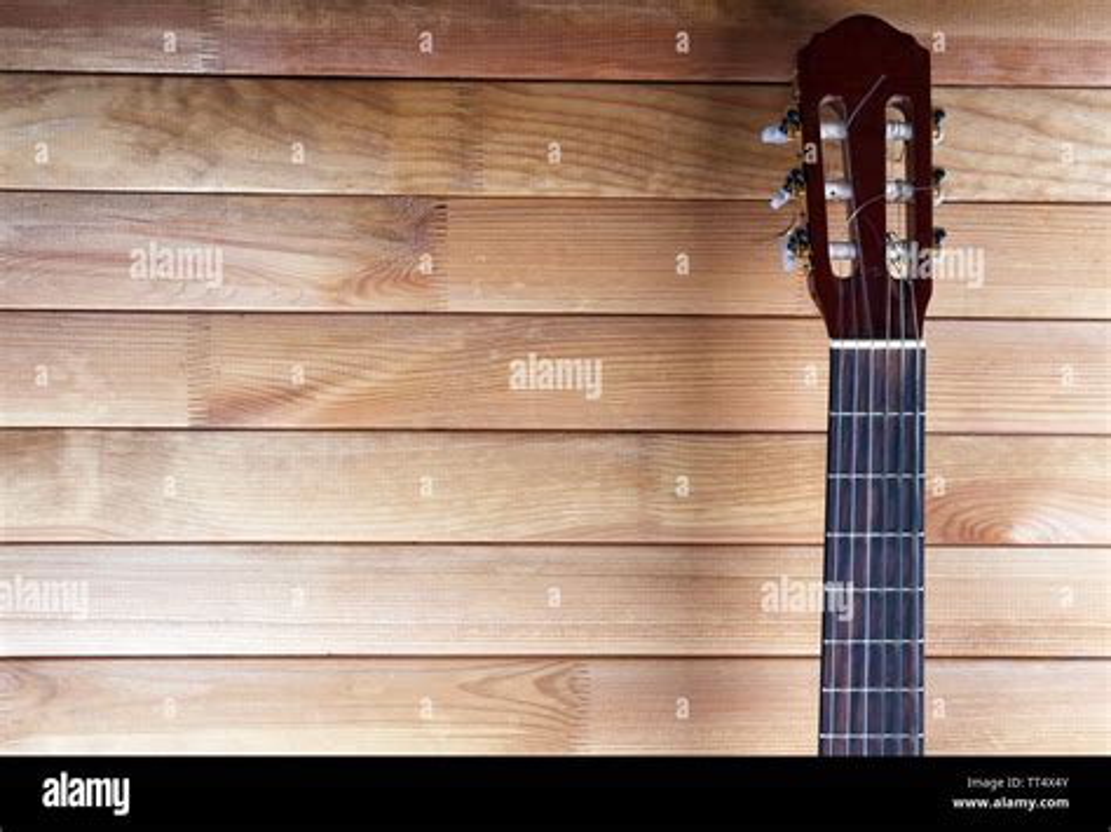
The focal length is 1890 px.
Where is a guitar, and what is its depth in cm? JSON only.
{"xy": [870, 362], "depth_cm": 103.2}
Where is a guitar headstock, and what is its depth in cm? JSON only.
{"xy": [863, 179], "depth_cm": 103.8}
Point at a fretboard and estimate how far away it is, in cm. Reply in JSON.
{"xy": [875, 554], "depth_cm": 103.2}
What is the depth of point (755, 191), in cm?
112.6
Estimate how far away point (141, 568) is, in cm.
112.7
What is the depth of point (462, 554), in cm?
113.4
